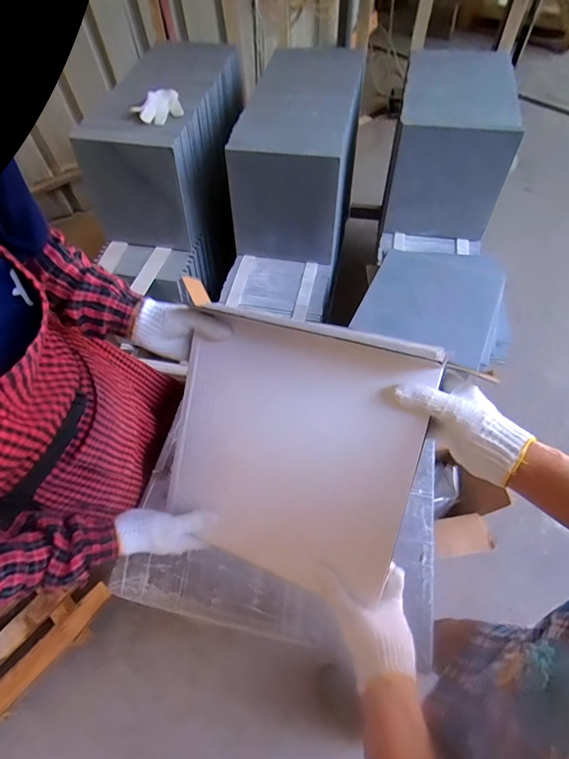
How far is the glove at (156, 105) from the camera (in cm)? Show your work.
Opposite edges: (129, 110), (183, 110)
True span ~ 16.2 cm
Apparent span = 183 - 129 = 54 px
Focal length ~ 380 px
Distance = focal length * true span / apparent span = 380 * 16.2 / 54 = 114.0 cm
